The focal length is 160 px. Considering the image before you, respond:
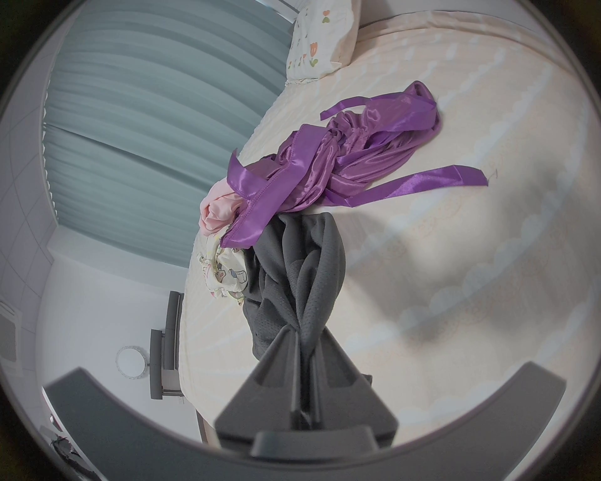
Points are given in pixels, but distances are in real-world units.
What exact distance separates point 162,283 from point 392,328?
3.05 meters

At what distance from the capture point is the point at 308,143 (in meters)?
0.19

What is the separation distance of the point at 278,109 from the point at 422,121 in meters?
0.75

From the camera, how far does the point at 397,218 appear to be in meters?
0.14

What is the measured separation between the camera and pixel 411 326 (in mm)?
102

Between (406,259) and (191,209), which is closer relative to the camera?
(406,259)

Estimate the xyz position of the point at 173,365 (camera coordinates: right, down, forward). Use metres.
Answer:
(-1.676, 1.657, 1.461)

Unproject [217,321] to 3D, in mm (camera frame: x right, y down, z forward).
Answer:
(-244, 237, 416)

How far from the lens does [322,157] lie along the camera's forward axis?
7.23 inches

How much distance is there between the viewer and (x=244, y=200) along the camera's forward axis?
0.840ft

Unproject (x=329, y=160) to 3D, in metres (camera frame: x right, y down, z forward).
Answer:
(0.035, -0.095, 0.179)

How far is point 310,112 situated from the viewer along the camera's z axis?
0.35 metres

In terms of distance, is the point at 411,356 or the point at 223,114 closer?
the point at 411,356

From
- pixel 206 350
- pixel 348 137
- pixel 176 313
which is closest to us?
pixel 348 137

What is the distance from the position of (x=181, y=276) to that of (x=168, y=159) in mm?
1988

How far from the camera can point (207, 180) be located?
144.9 centimetres

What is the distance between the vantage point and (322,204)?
0.21 meters

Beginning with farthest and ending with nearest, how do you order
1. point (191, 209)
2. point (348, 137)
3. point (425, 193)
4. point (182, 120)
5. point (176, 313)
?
point (176, 313) → point (191, 209) → point (182, 120) → point (348, 137) → point (425, 193)

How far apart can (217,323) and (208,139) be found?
143.6cm

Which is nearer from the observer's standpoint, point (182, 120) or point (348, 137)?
point (348, 137)

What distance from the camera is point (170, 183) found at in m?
1.34

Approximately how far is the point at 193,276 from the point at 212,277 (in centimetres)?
97.1

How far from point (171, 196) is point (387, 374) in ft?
6.84
